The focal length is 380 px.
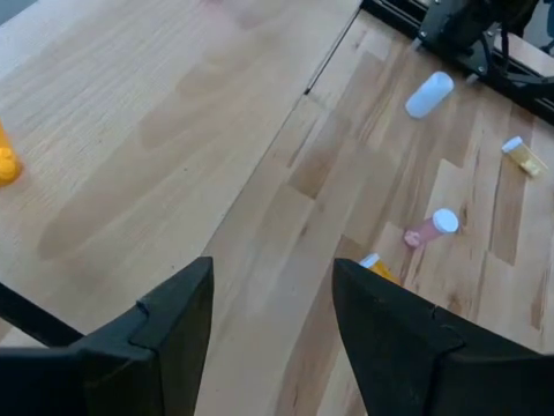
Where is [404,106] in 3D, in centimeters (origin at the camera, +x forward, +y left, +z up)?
(55.5, -18.2, 14.5)

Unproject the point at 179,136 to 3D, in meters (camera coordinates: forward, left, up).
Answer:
(0.242, 0.065, 0.047)

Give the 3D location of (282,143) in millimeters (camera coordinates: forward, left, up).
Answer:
(455, -5, 77)

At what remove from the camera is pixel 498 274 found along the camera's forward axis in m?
0.48

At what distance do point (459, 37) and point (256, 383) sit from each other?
0.59 meters

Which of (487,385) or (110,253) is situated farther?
(110,253)

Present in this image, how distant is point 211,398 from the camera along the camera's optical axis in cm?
31.5

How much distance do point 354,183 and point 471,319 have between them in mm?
202

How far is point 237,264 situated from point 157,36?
0.22 meters

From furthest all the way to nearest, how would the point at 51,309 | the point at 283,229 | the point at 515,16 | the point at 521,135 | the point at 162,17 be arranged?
the point at 521,135 → the point at 515,16 → the point at 283,229 → the point at 162,17 → the point at 51,309

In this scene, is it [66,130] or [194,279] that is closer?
[194,279]

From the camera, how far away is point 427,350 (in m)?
0.07

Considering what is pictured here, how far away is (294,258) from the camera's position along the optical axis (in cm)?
39.7

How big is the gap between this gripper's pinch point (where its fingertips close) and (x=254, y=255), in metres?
0.28

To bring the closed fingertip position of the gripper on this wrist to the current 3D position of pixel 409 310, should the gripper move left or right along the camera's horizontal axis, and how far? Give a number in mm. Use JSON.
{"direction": "right", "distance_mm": 25}

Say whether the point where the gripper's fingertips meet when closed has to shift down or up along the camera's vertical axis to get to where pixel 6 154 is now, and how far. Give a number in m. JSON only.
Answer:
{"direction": "up", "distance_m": 0.048}

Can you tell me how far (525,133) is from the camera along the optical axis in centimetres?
61.8

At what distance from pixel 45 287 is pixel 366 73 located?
0.51 metres

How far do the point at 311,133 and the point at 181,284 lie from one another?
1.363 ft

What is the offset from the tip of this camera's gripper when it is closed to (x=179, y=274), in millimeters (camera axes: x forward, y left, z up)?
(-20, 25, 4)

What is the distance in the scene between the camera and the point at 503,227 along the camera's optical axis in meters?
0.52

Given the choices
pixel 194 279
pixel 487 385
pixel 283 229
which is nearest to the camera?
pixel 487 385

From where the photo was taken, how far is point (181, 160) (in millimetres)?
236

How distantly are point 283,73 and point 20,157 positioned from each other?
0.632ft

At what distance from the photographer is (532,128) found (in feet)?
2.06

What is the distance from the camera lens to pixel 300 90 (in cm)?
29.2

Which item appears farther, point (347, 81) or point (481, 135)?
point (481, 135)
